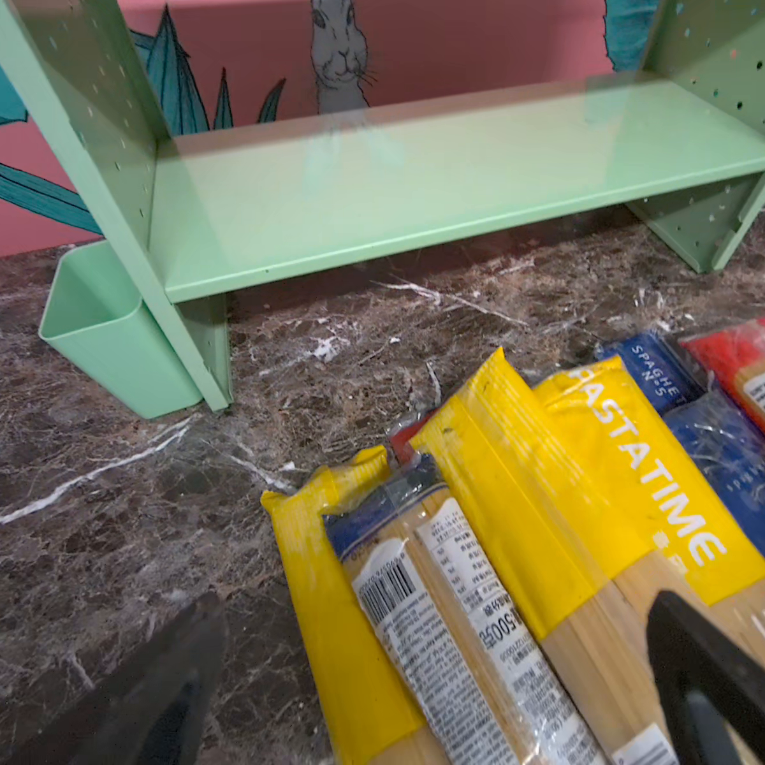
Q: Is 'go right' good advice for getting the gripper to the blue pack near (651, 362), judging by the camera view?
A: Yes.
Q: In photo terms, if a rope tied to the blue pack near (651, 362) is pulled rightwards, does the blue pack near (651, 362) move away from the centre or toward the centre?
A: Away from the centre.
